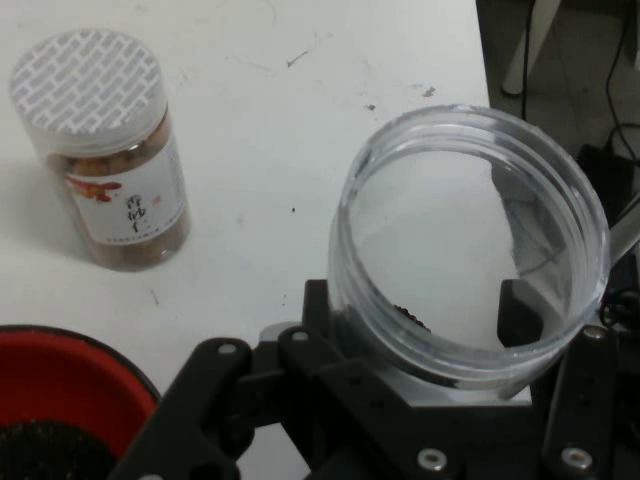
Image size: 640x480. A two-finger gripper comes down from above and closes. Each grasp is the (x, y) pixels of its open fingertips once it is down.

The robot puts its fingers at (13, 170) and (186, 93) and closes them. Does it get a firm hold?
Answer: Yes

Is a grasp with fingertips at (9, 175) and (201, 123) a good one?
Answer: Yes

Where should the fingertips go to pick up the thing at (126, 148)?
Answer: [[7, 150], [190, 104]]

